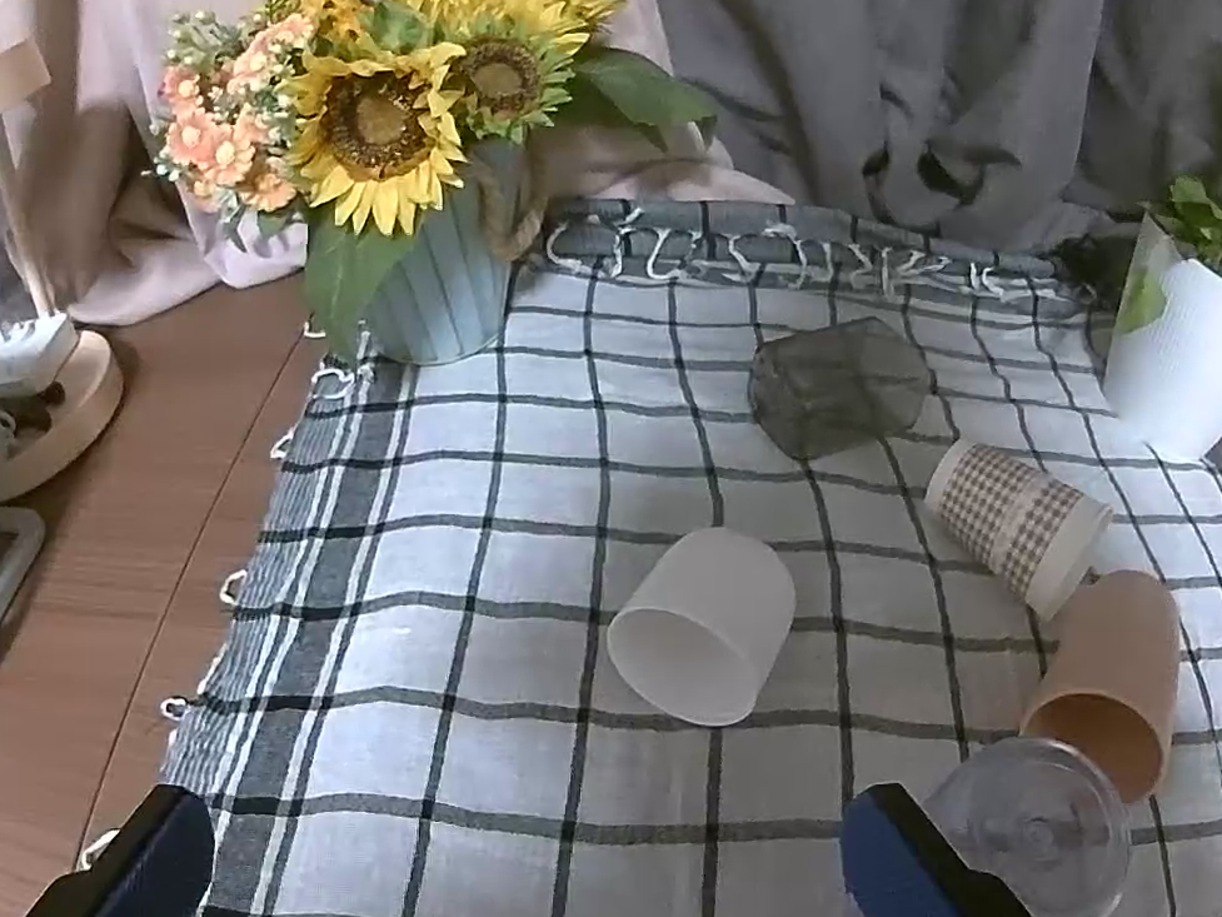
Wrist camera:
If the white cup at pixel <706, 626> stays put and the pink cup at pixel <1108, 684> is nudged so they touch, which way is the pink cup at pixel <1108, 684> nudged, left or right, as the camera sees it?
left
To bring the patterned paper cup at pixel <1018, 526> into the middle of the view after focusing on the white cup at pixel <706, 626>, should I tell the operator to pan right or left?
right
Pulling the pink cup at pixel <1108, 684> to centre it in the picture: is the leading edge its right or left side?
left
